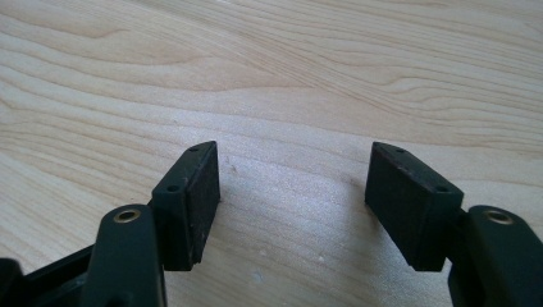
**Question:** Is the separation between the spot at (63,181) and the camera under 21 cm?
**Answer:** yep

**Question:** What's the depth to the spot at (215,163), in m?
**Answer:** 0.092 m or so.

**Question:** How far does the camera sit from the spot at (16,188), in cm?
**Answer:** About 11.0 cm.

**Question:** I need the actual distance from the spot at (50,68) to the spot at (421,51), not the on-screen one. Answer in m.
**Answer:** ~0.193 m

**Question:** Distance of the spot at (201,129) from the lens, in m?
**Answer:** The depth is 0.124 m.

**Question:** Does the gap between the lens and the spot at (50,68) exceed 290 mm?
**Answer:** nope

